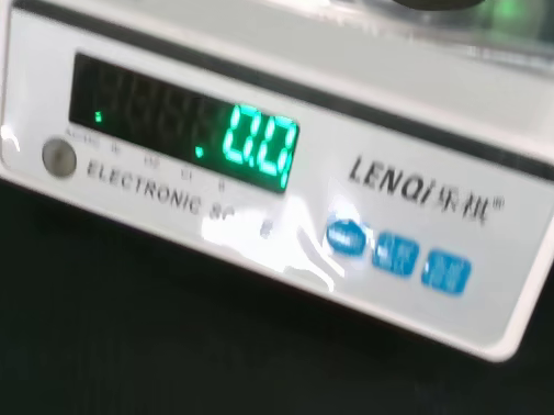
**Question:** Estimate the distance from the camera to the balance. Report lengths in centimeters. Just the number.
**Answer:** 19.8

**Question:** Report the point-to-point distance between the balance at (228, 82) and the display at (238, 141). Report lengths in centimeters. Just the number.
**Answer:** 1.8

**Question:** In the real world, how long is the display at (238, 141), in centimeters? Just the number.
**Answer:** 7.3

